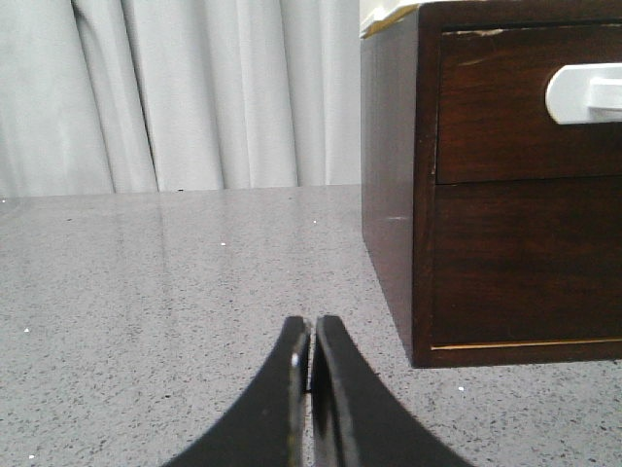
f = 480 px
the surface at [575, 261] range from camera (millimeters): 282
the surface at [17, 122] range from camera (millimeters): 746
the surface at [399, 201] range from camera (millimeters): 308
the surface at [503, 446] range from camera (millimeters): 239
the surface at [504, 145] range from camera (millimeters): 262
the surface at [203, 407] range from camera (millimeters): 275
